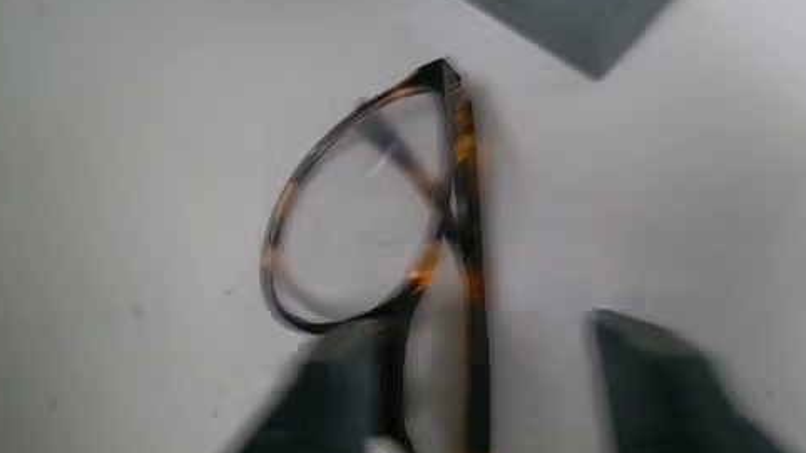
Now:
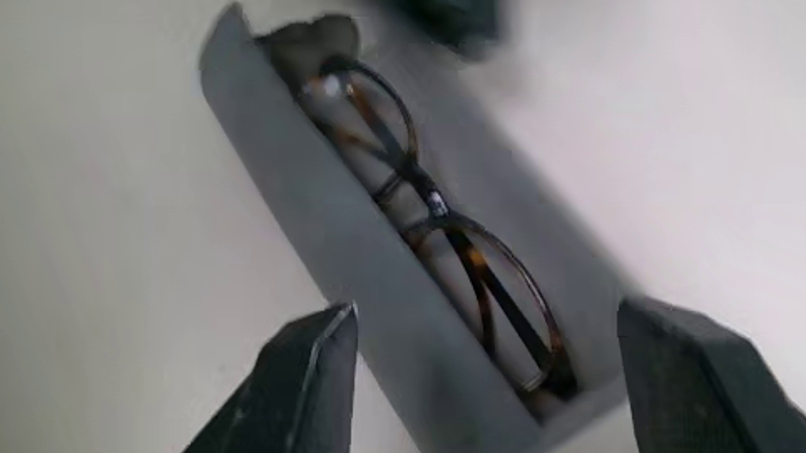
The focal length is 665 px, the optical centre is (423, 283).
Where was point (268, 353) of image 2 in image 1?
on the gripper
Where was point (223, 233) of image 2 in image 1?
out of view
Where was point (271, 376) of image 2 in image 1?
on the gripper
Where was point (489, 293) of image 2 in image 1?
moved
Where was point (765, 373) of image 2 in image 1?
on the gripper
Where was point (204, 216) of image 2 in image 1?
out of view
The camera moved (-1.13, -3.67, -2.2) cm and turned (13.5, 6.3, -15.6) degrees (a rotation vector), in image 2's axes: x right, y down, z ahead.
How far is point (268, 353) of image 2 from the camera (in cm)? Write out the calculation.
Match in image 1: it moves with the camera, so can't triangulate
Estimated depth ≈ 7.8 cm
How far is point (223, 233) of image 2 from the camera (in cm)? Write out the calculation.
Match in image 1: out of view, so can't triangulate
Estimated depth ≈ 19.3 cm
